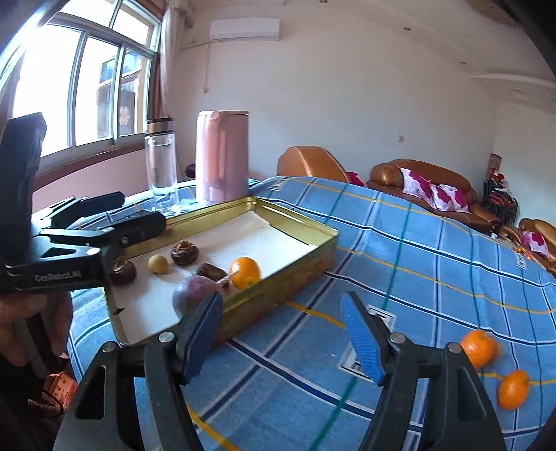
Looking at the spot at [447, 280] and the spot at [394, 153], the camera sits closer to the spot at [447, 280].
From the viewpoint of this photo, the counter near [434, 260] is 12.0 inches away.
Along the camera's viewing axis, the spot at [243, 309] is 7.2 inches out.
